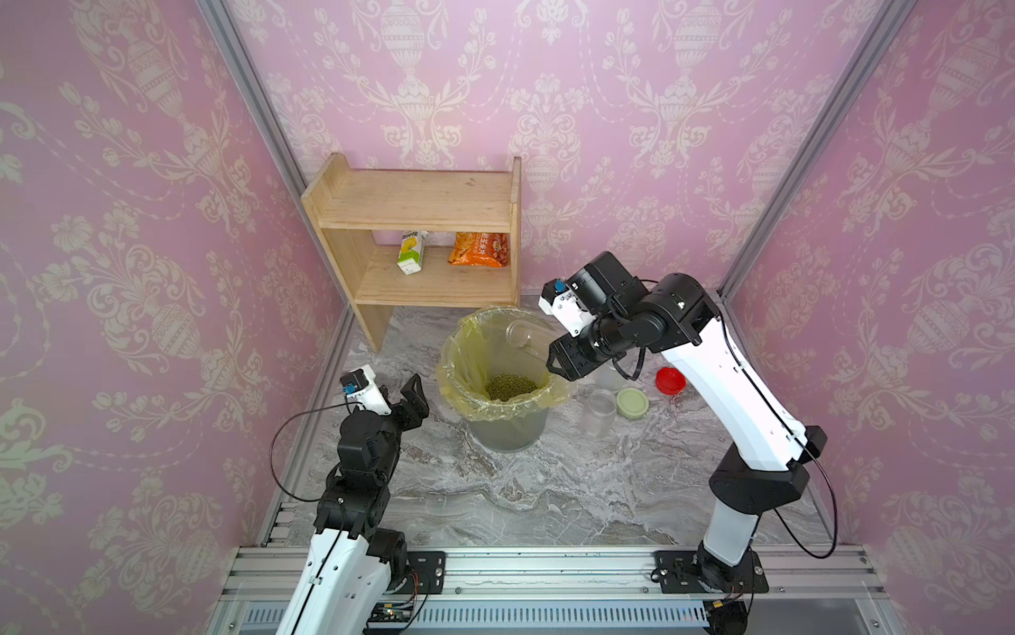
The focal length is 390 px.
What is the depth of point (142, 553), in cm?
58.4
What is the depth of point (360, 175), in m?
0.867
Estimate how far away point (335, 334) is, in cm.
119.0
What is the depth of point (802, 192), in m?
0.943
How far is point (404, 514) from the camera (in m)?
0.828
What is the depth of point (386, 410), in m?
0.657
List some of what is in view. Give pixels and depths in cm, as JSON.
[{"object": "green white juice carton", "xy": [411, 258], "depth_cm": 94.3}, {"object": "orange snack bag", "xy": [470, 248], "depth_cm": 97.0}, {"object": "green mung beans pile", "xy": [503, 387], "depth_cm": 97.5}, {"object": "wooden two-tier shelf", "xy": [343, 201], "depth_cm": 80.3}, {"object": "aluminium base rail", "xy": [507, 592], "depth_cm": 74.4}]
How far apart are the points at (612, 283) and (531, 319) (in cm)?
35.3
